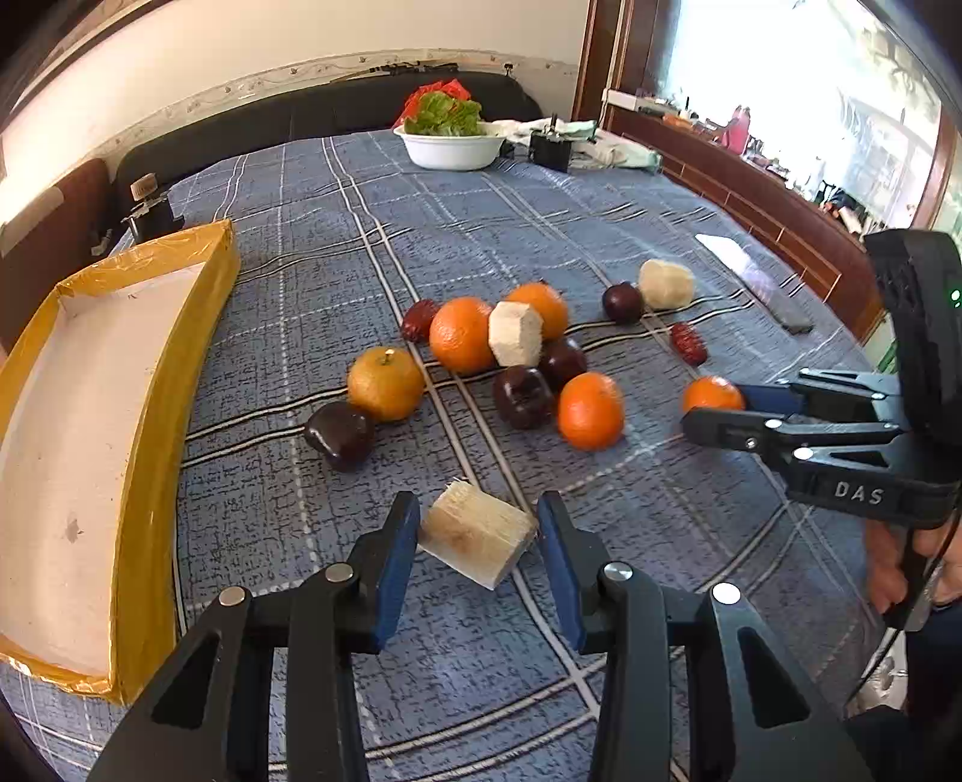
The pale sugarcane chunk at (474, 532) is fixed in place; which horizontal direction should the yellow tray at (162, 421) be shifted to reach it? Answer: Right.
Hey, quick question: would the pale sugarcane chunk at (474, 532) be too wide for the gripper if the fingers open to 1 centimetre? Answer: Yes.
